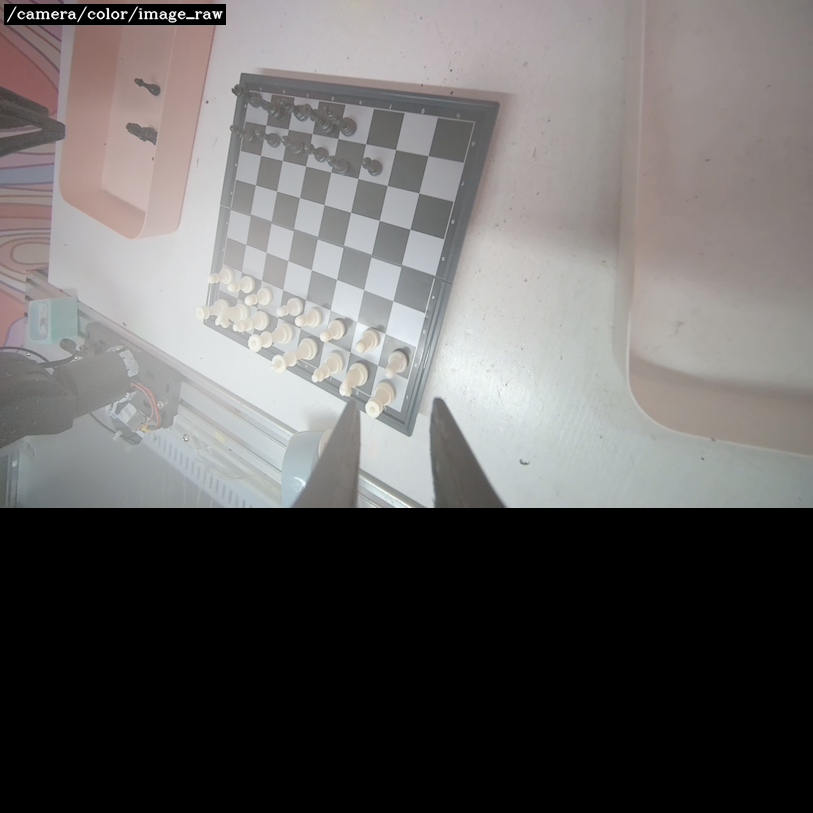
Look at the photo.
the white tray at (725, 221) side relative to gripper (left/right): right
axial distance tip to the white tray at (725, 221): 9.9 cm
